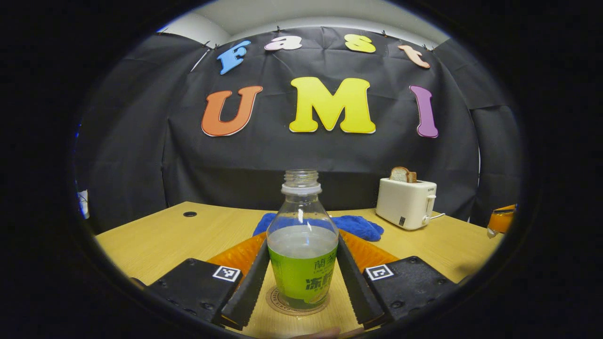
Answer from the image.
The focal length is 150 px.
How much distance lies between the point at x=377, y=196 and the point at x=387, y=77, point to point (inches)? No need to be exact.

About 25 in, straight-line.

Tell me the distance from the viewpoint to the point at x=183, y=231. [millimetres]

Looks like 277 mm.

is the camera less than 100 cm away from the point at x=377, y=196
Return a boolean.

True

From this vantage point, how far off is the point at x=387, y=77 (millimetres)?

Depth: 480 mm.

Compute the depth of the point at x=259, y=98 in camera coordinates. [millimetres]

Roughly 529 mm.

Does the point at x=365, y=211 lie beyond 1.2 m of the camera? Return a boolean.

False

